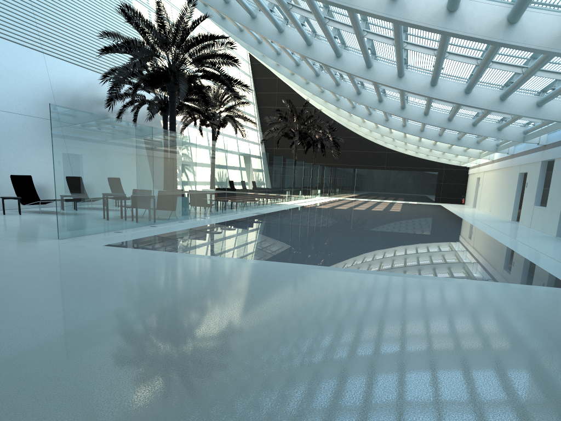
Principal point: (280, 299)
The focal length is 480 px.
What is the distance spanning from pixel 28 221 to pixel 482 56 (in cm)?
1211

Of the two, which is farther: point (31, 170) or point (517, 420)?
point (31, 170)

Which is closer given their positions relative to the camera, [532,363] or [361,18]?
[532,363]

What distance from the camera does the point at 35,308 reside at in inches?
198

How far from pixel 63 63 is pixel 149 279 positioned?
56.7ft

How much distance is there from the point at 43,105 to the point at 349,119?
19.6 meters

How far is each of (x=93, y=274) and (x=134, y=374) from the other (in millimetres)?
3727

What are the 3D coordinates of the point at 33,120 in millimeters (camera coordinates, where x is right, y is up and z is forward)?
(-9043, 6524, 17462)

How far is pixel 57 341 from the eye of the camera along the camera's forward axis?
4119mm

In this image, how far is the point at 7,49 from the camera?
1669 cm

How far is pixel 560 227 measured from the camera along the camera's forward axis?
630 inches

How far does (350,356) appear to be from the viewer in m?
4.10

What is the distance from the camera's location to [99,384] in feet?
10.9

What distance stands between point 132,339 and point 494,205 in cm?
2815

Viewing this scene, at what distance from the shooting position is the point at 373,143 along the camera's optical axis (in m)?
43.4

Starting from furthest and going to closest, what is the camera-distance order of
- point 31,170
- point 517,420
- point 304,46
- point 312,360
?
point 31,170
point 304,46
point 312,360
point 517,420

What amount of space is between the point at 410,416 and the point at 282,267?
517 cm

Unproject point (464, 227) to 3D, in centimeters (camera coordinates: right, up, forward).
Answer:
(714, 277, 1849)

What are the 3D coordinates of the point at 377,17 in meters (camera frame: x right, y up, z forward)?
(1.66, 4.82, 8.18)

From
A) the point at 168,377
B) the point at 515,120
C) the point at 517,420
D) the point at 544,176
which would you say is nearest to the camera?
the point at 517,420

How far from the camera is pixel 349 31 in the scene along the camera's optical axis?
1112 centimetres

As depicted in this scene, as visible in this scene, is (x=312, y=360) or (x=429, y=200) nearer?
(x=312, y=360)

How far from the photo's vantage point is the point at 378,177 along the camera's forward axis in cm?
4268
